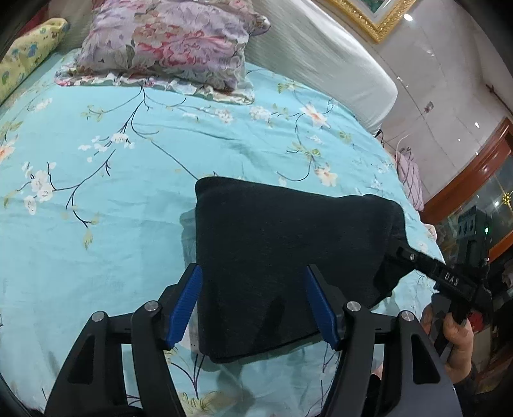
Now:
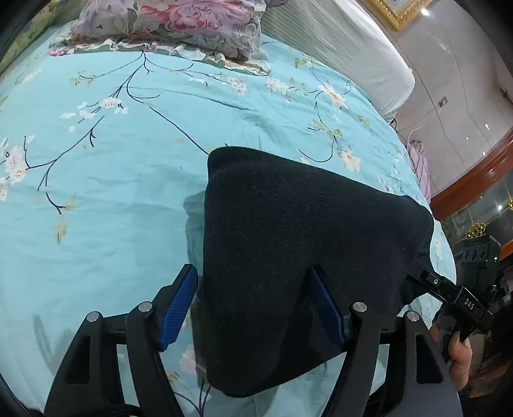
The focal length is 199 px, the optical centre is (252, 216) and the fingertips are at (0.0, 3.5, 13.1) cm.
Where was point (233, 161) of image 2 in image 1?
[210, 187]
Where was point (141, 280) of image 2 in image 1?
[151, 277]
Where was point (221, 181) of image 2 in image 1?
[204, 202]
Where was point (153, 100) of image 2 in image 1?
[154, 136]
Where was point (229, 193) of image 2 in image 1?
[213, 211]
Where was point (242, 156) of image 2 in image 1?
[216, 183]
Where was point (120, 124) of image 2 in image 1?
[129, 157]
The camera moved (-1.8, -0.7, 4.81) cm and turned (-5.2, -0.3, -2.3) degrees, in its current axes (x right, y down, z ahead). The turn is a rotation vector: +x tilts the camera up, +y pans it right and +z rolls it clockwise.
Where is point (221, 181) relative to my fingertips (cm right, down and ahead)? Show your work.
Match in image 1: (204, 202)
Lens distortion: too large to triangulate
Depth ~ 11.5 cm
Right of the camera = (x - centre x) * depth / focal length = (221 - 252) * 11.5 / 199 = -1.8 cm
Down from the camera = (y - centre y) * depth / focal length = (181 - 216) * 11.5 / 199 = -2.0 cm
Offset = (right, down, depth) - fingertips = (-1.8, -2.0, 11.5) - (0.0, 3.5, 13.1) = (-1.8, -5.5, -1.6) cm
Between the fingers? no
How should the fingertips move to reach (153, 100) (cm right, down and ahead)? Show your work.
Match in image 1: (154, 136)
Lens distortion: too large to triangulate
Depth ~ 17.3 cm
Right of the camera ~ -11.0 cm
Down from the camera ~ -12.8 cm
Offset = (right, down, depth) - fingertips = (-11.0, -12.8, 17.3) - (0.0, 3.5, 13.1) = (-11.0, -16.3, 4.2) cm
Between the fingers? no
